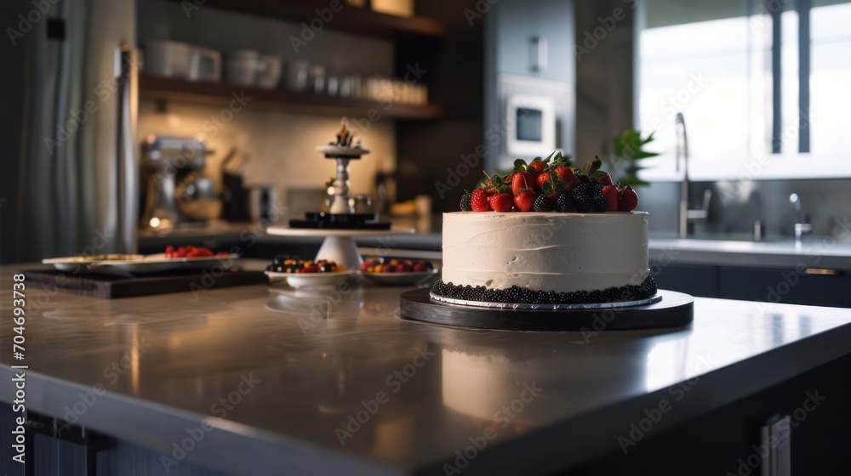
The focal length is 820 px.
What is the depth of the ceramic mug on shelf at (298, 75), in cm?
434.8
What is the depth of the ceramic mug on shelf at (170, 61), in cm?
381.2
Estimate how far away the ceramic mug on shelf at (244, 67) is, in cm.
411.7
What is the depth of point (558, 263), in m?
1.35
